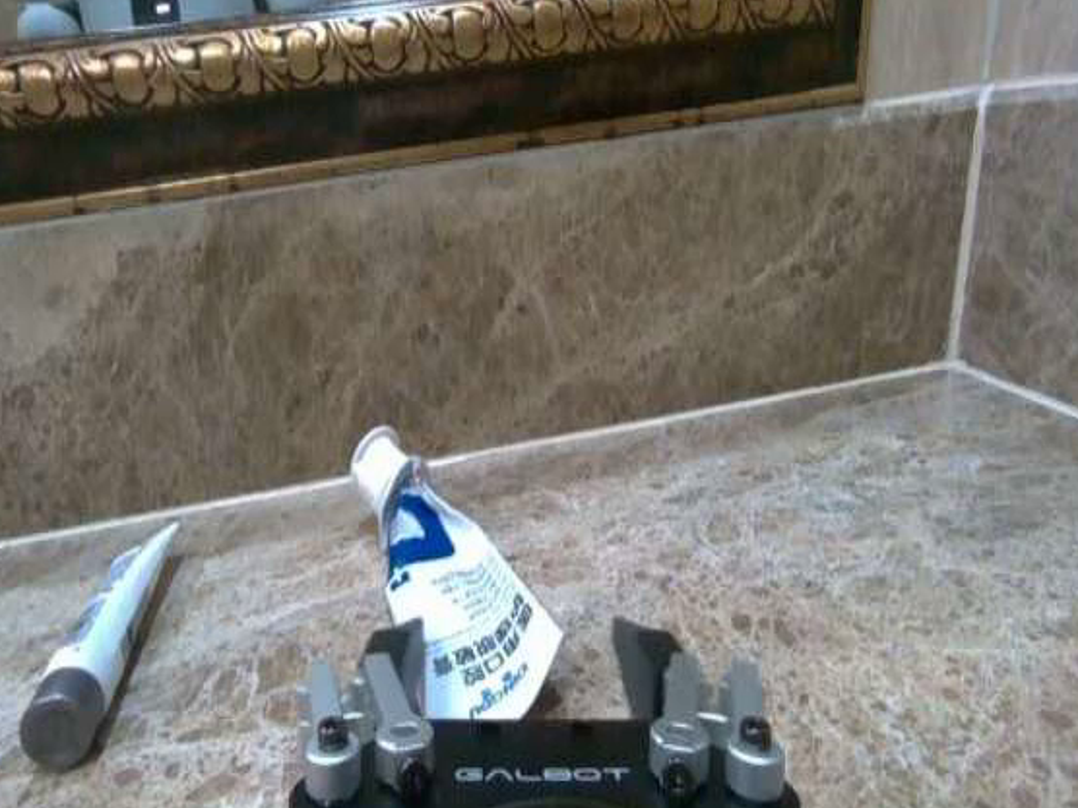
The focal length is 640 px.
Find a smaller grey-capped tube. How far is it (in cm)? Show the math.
Location: (95, 646)
Endpoints: (43, 765), (153, 535)
Apparent span = √((153 - 43)² + (765 - 535)²) = 255 px
True span ≈ 9.5 cm
Distance from the camera = focal length · true span / apparent span = 640 · 9.5 / 255 = 23.8 cm
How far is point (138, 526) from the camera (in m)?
0.34
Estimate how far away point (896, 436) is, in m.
0.33
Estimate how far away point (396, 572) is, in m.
0.26
